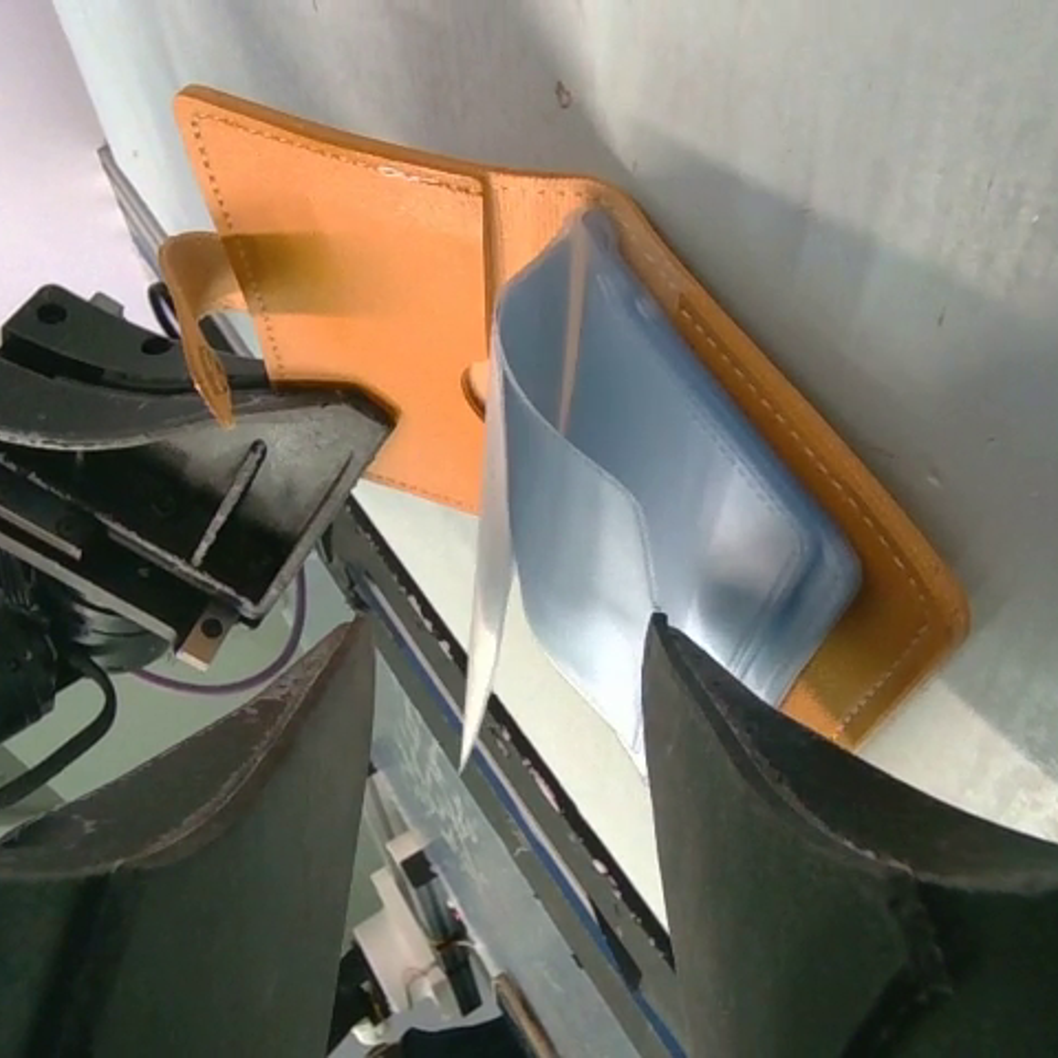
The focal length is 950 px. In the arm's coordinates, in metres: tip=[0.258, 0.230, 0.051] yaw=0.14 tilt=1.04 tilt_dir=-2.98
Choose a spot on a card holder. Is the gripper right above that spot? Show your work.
Card holder: pixel (382, 232)
Going straight down, the gripper lands at: (598, 591)
Gap right in the image: about -0.067 m
Gap up in the image: about 0.029 m
Image right, in the arm's axes = (cos(yaw), sin(yaw)) = (cos(0.14), sin(0.14)) = (0.990, 0.140)
Image up, in the arm's axes = (-sin(yaw), cos(yaw)) = (-0.140, 0.990)
Move = gap right * image right + gap up * image up = -0.067 * (0.990, 0.140) + 0.029 * (-0.140, 0.990) = (-0.070, 0.019) m
Goal = tip + move = (0.258, 0.230) + (-0.070, 0.019) = (0.188, 0.249) m
Length of the move = sqrt((-0.070)^2 + 0.019^2) = 0.073 m
Lined up (within 0.02 m)? 0.073 >= 0.02, so no
